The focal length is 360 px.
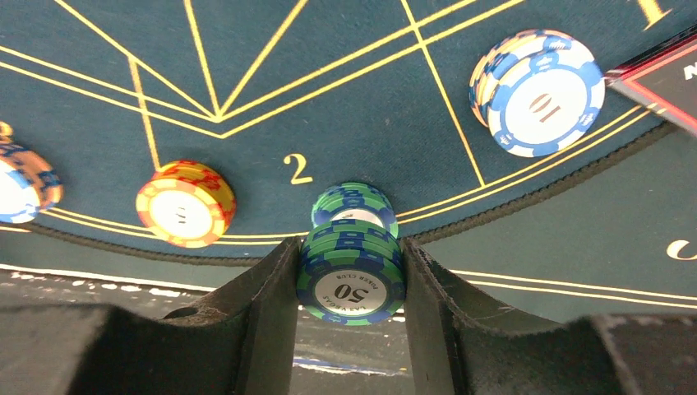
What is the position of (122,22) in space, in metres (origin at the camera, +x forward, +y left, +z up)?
(0.138, 0.091, 0.070)

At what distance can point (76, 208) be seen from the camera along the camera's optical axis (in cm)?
19.3

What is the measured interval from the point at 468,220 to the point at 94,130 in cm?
18.8

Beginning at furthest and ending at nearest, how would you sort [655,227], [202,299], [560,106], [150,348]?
[655,227]
[560,106]
[202,299]
[150,348]

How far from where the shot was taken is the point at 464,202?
0.592 ft

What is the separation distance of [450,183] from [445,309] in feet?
0.332

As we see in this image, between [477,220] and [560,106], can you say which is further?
[477,220]

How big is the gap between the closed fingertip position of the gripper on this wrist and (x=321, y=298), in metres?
0.023

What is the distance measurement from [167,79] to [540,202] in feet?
0.607

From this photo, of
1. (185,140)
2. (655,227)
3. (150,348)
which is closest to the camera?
(150,348)

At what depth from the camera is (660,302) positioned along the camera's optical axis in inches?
8.76

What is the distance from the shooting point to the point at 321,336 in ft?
0.846

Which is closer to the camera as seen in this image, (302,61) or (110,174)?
(302,61)

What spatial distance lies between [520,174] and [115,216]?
21.3cm

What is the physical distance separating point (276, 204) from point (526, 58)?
12.9 cm

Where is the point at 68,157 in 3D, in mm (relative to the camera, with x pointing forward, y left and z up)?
(174, 142, 22)

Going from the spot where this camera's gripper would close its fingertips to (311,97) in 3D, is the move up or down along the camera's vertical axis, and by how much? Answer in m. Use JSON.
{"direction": "up", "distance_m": 0.071}

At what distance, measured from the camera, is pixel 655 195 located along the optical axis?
0.177 m

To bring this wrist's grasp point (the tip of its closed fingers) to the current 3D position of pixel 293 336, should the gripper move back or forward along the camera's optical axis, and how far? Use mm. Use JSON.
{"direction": "back", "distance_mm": 26}

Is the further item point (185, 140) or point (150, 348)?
point (185, 140)

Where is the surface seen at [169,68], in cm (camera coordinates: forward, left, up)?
(14.7, 7.7, 5.5)

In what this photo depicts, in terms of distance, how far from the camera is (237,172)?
0.575 ft

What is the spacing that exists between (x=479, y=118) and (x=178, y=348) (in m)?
0.137

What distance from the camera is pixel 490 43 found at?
0.448ft

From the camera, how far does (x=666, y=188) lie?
17.4 centimetres

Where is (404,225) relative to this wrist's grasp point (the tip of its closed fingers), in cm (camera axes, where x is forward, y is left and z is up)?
(4.3, -2.8, 1.4)

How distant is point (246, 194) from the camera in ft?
0.600
